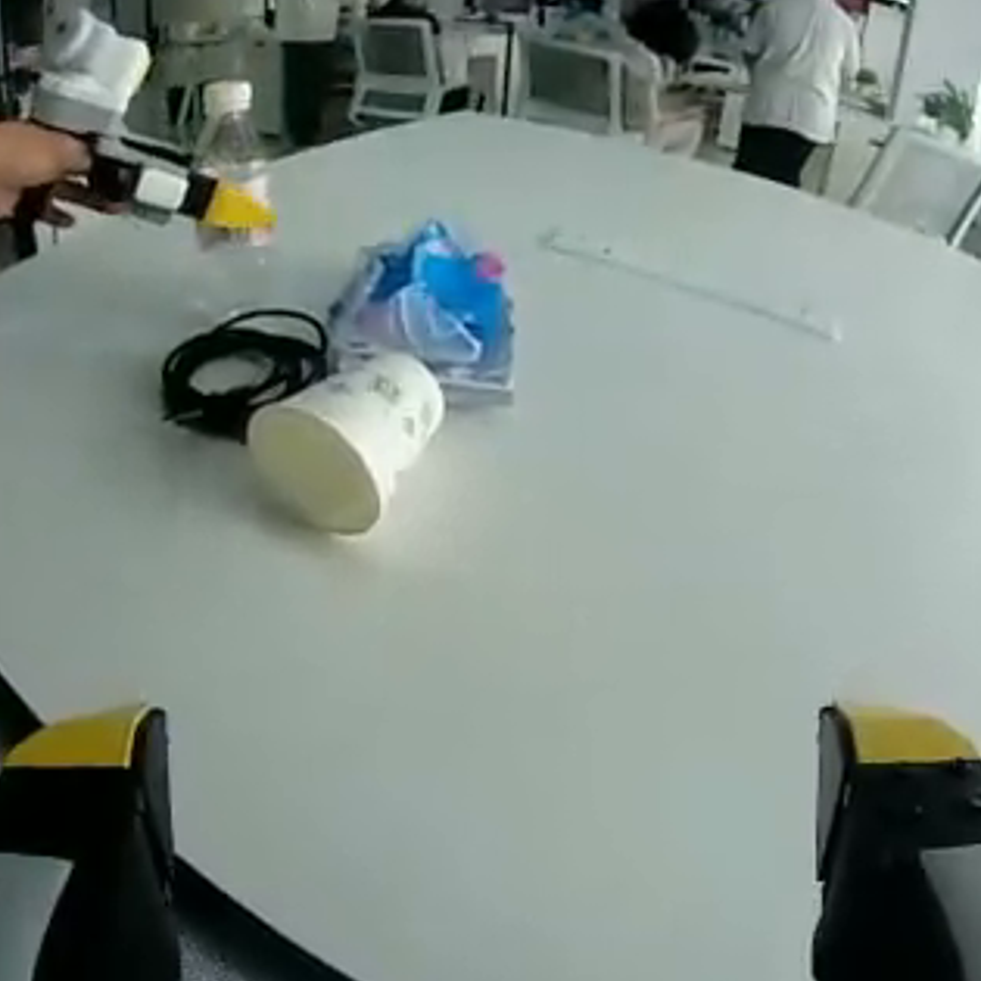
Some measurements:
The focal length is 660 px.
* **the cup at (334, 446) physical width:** 6.3 cm
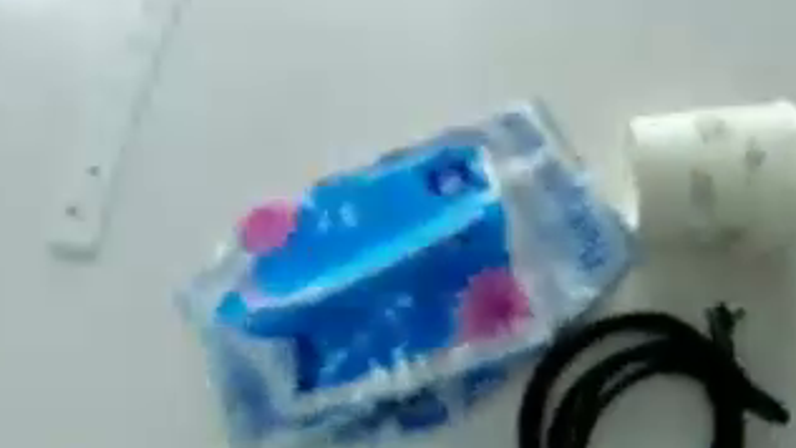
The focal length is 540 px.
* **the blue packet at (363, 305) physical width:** 12.4 cm
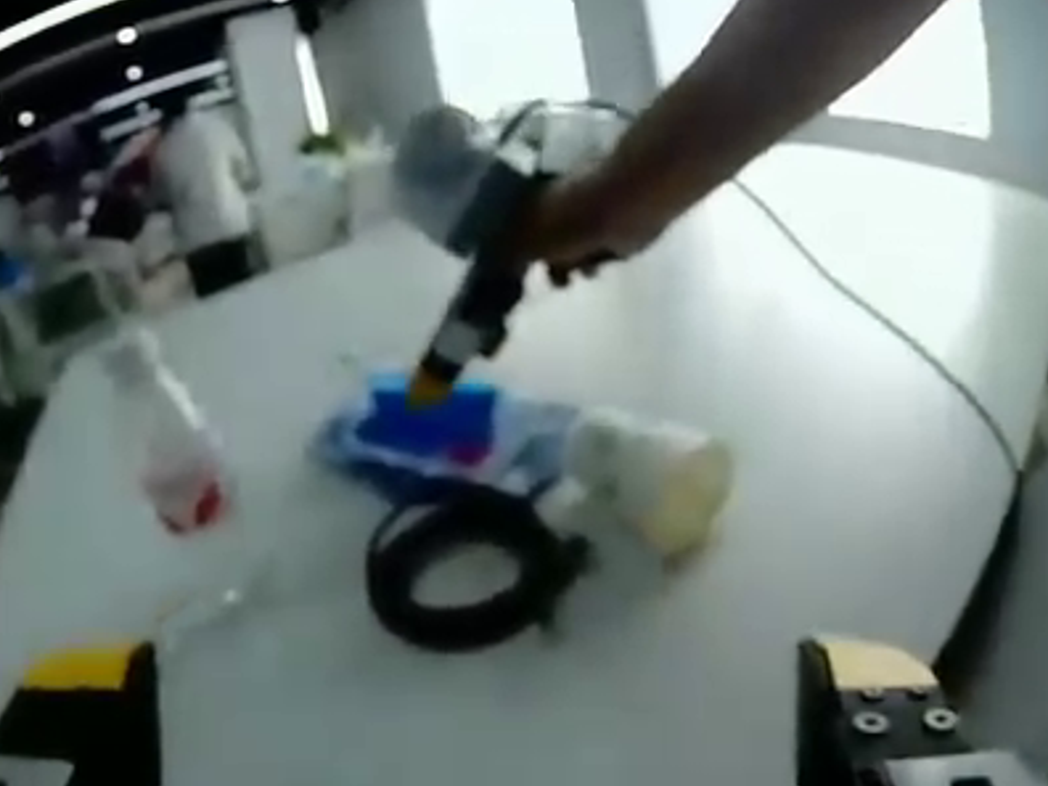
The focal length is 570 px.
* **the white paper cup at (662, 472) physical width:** 5.7 cm
